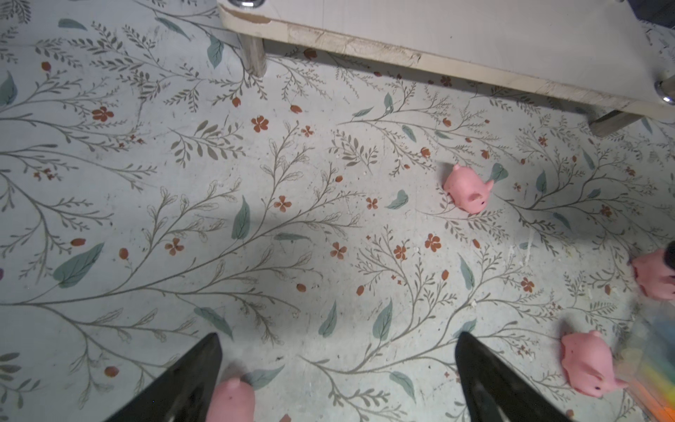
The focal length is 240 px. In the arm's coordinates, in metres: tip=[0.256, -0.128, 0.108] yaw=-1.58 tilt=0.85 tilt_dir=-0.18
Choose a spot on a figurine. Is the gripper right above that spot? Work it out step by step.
Figurine: at (233, 400)
Where the gripper would land: (311, 328)
Gap right in the image: about -0.049 m
Gap up in the image: about -0.033 m
Image right, in the arm's axes = (cos(yaw), sin(yaw)) = (cos(-1.58), sin(-1.58)) = (-0.009, -1.000)
Image up, in the arm's axes = (-sin(yaw), cos(yaw)) = (1.000, -0.009)
Move = gap right * image right + gap up * image up = -0.049 * (-0.009, -1.000) + (-0.033) * (1.000, -0.009) = (-0.033, 0.049) m
New position = tip + move = (0.256, -0.128) + (-0.033, 0.049) = (0.223, -0.079) m
Length of the move = sqrt((-0.033)^2 + 0.049^2) = 0.059 m
Lined up (within 0.02 m)? 0.059 >= 0.02, so no
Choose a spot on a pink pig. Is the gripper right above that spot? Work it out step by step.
Pink pig: at (587, 353)
Where the gripper would land: (311, 328)
Gap right in the image: about 0.233 m
Gap up in the image: about -0.021 m
Image right, in the arm's axes = (cos(yaw), sin(yaw)) = (cos(-1.58), sin(-1.58)) = (-0.009, -1.000)
Image up, in the arm's axes = (-sin(yaw), cos(yaw)) = (1.000, -0.009)
Move = gap right * image right + gap up * image up = 0.233 * (-0.009, -1.000) + (-0.021) * (1.000, -0.009) = (-0.023, -0.233) m
New position = tip + move = (0.256, -0.128) + (-0.023, -0.233) = (0.233, -0.361) m
Length of the move = sqrt((-0.023)^2 + (-0.233)^2) = 0.234 m
Lined up (within 0.02 m)? 0.234 >= 0.02, so no
